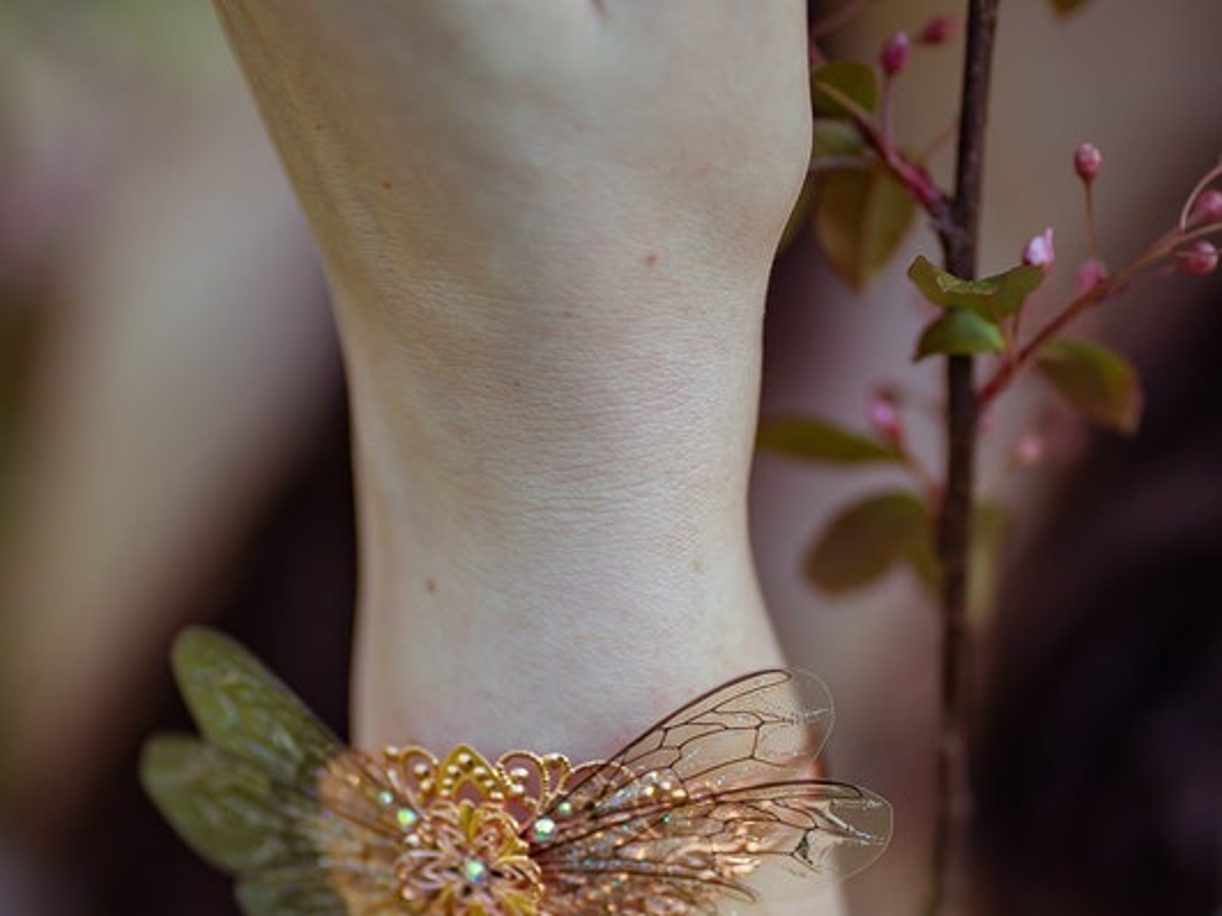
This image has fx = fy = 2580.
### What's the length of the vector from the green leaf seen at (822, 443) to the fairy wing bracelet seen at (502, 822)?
75 millimeters.

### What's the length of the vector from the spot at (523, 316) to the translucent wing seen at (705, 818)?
73 millimeters.

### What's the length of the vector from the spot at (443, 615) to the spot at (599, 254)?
58 millimeters.

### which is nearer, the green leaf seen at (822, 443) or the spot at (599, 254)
The spot at (599, 254).

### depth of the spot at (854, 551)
382 millimeters.

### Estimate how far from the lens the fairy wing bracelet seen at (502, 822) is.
351 millimeters.

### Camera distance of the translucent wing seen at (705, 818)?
349 millimeters.

